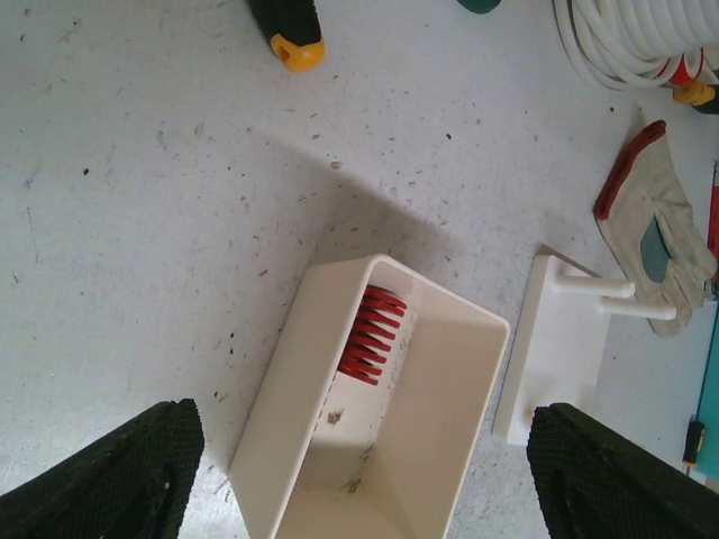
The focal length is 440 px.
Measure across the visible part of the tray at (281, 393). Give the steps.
Actual size ~ 12.2 cm
Opposite edges: (263, 379), (473, 447)
Apparent size = sqrt((473 - 263)**2 + (447 - 379)**2) = 221 px
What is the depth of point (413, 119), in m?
0.29
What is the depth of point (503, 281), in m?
0.36
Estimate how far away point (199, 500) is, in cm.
23.3
